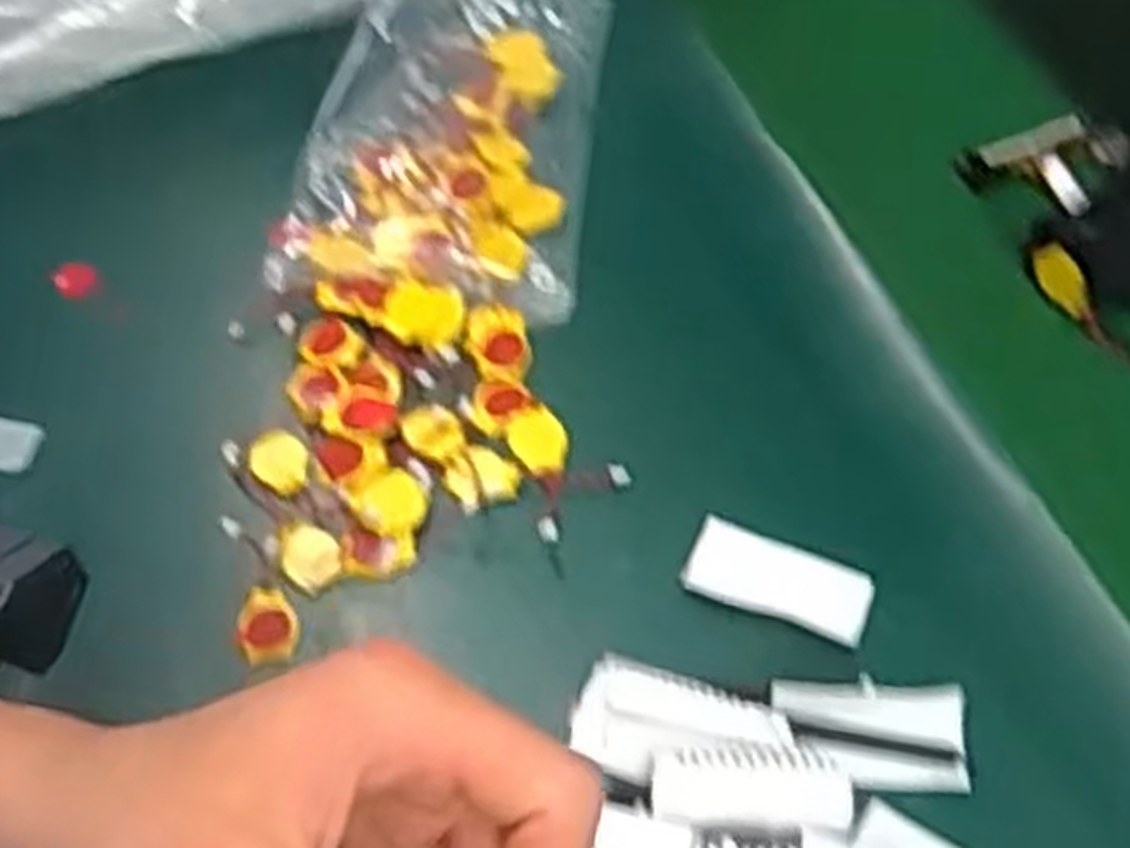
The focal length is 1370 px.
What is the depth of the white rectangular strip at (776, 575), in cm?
44.7
